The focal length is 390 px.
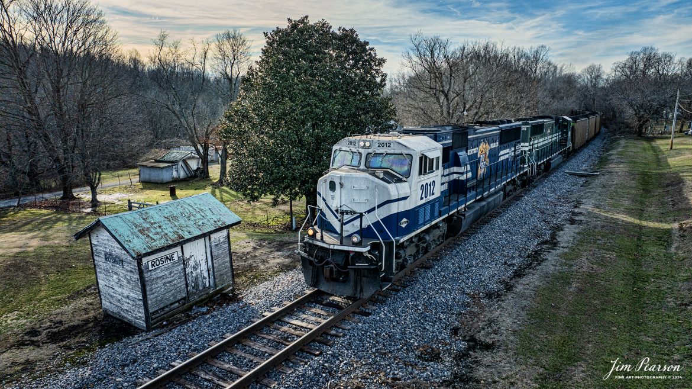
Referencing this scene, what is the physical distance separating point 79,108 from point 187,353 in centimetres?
2763

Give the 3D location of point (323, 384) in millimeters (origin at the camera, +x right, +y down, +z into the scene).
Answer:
(-404, 3458, 7074)

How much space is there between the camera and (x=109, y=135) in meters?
33.5

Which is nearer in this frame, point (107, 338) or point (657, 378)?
point (657, 378)

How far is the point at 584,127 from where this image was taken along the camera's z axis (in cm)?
4153

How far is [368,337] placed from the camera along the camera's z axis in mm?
8508

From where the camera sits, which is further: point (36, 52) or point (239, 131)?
point (36, 52)

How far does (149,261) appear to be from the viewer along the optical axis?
30.5ft

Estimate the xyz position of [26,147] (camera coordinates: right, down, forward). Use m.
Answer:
(-23.81, -3.52, 28.92)

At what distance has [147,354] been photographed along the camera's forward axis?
816 centimetres

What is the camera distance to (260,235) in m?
17.8

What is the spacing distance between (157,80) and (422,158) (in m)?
38.2

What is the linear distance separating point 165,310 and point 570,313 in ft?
32.7

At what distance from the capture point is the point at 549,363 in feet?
24.9

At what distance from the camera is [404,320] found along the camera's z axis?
9.23 meters

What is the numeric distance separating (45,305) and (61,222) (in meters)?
13.8

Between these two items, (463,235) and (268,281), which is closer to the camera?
(268,281)

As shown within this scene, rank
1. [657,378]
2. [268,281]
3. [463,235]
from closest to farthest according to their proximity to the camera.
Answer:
[657,378], [268,281], [463,235]

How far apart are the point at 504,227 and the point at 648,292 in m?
5.86

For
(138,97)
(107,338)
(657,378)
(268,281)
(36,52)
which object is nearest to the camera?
(657,378)

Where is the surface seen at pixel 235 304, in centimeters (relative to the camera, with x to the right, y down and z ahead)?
(-296, 292, 1036)

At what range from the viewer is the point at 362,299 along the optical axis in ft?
32.4

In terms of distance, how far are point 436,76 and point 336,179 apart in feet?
88.3
